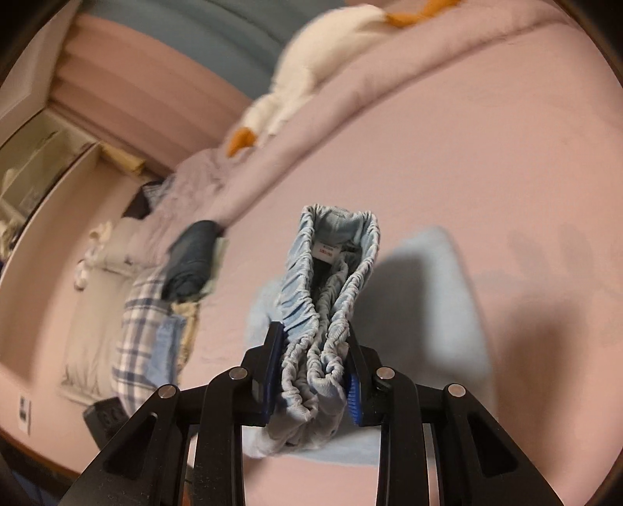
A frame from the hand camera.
[request] Need depth of the spot at (435, 299) from the camera. Roughly is fine.
[reply] 0.16 meters.
[request] What depth would a depth sensor at the camera report for the spot at (389, 195)? Roughly is fine.
[reply] 0.27 meters.
[request] Tell me the distance between the spot at (289, 84) and the spot at (151, 122). Roughly is fine.
[reply] 0.98 meters.
[request] does the camera sit more than 0.07 meters from the spot at (494, 171)
Yes or no?
[reply] Yes.
[request] Is it the spot at (151, 122) or the spot at (289, 84) that's closer to the camera?
[reply] The spot at (289, 84).
[request] From this vantage point, how far off is the spot at (360, 449)? Roughly is fine.
[reply] 0.14 meters.
[request] What is the depth value of the spot at (119, 283)? Roughly is fine.
[reply] 0.79 meters.
